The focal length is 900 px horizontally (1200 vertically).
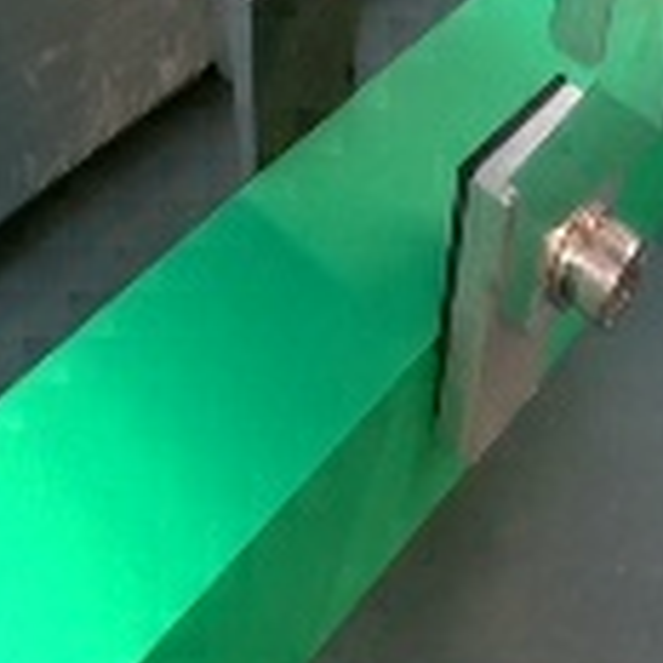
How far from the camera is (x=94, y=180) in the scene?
0.662ft

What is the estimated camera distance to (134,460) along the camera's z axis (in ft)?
0.417

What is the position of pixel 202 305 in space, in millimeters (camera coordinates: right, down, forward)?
(-20, -3, 143)

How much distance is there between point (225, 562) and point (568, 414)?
0.076 metres

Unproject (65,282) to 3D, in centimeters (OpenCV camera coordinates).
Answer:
(-5.4, -0.7, 18.4)

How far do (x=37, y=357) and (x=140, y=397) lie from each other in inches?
1.95

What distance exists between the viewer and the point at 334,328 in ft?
0.467

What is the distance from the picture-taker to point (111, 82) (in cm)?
19.5

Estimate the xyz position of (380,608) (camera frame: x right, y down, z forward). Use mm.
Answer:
(8, 34, 144)

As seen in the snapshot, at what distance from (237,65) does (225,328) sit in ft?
0.123

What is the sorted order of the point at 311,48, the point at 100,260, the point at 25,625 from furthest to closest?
the point at 100,260, the point at 311,48, the point at 25,625

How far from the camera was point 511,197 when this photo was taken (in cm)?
12.2

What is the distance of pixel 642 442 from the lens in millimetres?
163

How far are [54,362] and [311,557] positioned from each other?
45mm

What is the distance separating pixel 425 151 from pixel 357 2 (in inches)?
0.93

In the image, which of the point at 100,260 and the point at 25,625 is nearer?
the point at 25,625

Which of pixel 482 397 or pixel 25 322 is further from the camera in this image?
pixel 25 322

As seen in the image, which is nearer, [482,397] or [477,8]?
[482,397]

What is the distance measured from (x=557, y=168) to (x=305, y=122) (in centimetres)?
6.0

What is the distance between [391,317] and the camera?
14.4 cm

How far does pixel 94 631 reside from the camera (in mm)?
113

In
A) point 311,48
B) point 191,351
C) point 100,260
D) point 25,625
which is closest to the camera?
point 25,625

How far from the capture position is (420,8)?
23.9 cm
